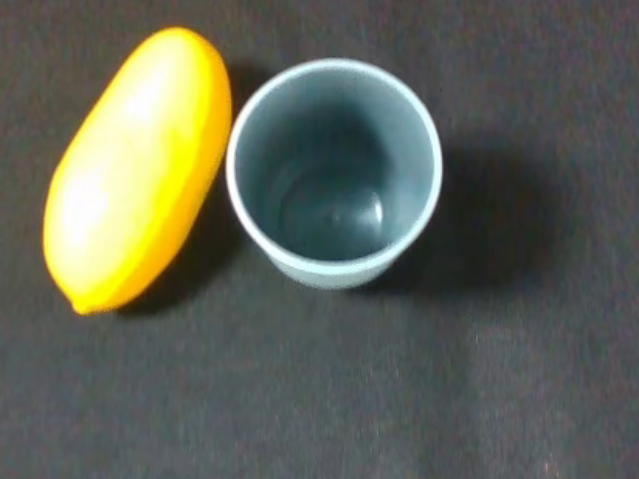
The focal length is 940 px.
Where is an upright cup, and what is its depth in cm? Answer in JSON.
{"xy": [334, 171], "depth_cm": 42.2}
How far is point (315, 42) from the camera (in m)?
0.429
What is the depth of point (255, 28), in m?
0.431
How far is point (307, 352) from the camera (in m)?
0.420
